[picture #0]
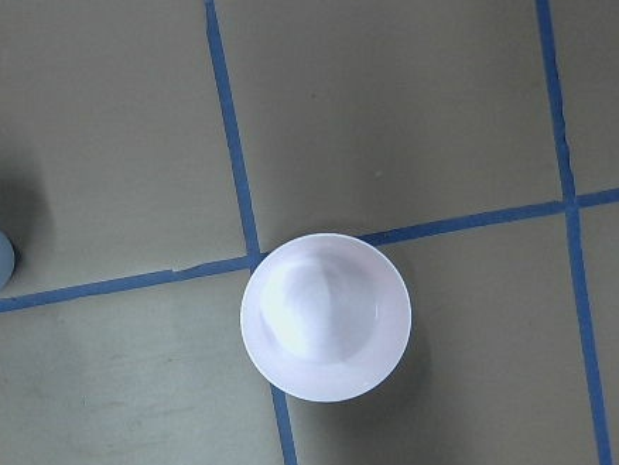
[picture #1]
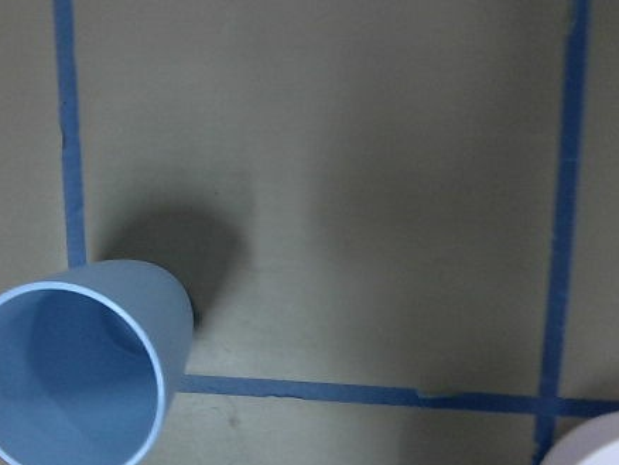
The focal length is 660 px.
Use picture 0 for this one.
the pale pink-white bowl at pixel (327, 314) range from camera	19.7 in
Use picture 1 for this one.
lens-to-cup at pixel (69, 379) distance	10.0 in
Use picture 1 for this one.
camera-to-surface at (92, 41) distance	11.2 in
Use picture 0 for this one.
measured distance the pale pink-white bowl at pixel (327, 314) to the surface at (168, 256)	5.1 in
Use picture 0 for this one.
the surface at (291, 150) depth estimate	19.7 in
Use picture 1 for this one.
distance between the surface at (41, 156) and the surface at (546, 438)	10.5 in
